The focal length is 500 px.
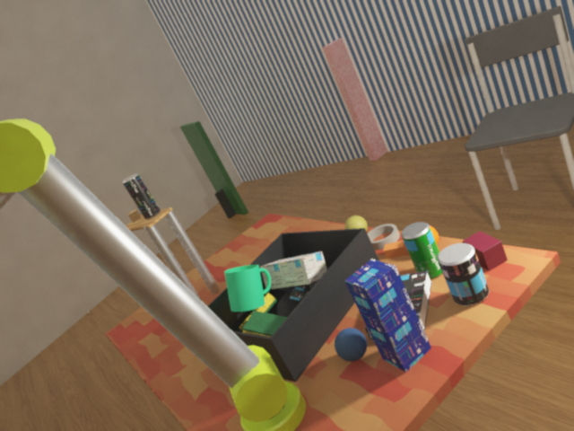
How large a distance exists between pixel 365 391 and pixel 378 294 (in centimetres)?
20.0

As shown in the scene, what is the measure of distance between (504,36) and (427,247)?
1647 millimetres

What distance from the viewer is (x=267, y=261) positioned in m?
1.407

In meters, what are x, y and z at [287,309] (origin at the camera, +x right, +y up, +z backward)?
(0.001, -0.243, -1.287)

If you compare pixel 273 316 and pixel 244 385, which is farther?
pixel 273 316

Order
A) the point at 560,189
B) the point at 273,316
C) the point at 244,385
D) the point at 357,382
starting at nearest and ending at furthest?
1. the point at 244,385
2. the point at 357,382
3. the point at 273,316
4. the point at 560,189

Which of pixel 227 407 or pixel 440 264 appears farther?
pixel 227 407

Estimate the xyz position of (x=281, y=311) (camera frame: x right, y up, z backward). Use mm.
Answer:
(-15, -246, -1279)

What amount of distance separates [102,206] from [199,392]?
0.581 metres

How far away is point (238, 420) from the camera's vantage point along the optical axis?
1.020 m

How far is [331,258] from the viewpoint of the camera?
138.3cm

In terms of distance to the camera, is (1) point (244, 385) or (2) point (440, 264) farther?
(2) point (440, 264)

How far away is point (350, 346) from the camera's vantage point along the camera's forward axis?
38.75 inches

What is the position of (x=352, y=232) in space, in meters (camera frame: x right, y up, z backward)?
(0.169, -0.043, -1.274)

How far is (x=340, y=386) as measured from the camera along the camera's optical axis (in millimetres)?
974

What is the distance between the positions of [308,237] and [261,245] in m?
0.408

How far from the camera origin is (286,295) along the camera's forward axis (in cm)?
133.2

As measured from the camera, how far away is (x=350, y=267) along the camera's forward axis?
1197 mm

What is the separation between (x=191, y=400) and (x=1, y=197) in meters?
0.661

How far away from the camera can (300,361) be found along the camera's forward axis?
1056 mm

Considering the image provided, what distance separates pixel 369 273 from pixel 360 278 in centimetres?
1.8

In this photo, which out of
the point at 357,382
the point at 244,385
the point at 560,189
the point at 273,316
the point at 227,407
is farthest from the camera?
the point at 560,189

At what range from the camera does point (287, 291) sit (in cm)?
139.1
